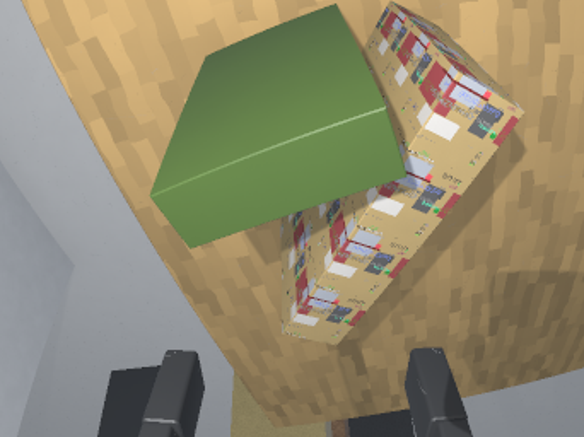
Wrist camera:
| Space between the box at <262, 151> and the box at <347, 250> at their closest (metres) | 0.012 |
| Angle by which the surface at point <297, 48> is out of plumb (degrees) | 0 |
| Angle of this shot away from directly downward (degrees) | 40 |
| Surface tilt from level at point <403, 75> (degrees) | 90 |
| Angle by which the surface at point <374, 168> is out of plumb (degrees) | 90 |
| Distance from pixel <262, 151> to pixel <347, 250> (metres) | 0.124 |
